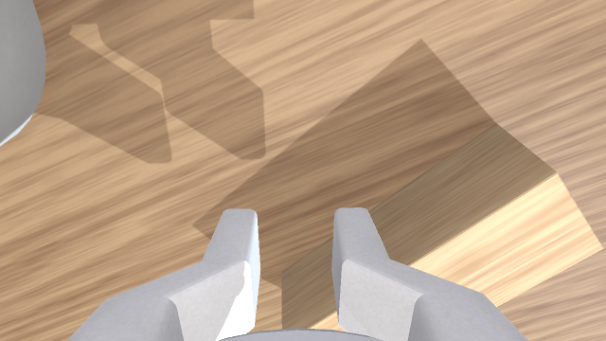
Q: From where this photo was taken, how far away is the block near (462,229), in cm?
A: Around 10.5 cm.
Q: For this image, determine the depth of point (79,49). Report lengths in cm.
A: Around 10.7 cm.
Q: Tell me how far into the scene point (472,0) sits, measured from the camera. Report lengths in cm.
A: Around 10.6 cm.
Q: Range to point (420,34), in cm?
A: Around 11.0 cm.
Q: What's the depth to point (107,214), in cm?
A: Around 13.4 cm.
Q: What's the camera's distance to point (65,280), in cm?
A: Around 14.7 cm.
